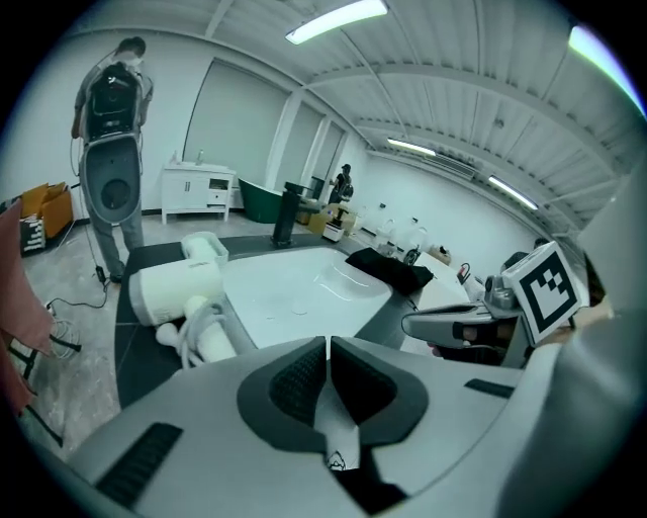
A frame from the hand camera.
Depth check: which is nearer the camera, the bag at 385,268 or point 450,296?
[A] point 450,296
[B] the bag at 385,268
B
whether point 246,202 is farther from the viewer than point 285,159
[A] No
[B] Yes
A
What distance separates point 203,207 from the bag at 385,268?
[A] 2.51 m
[B] 1.51 m
[C] 0.90 m
A
What's the difference between how far point 275,176 is and how far point 252,242 is from the camera?
[A] 1.51 m
[B] 3.96 m
[C] 6.41 m
[D] 2.45 m
D
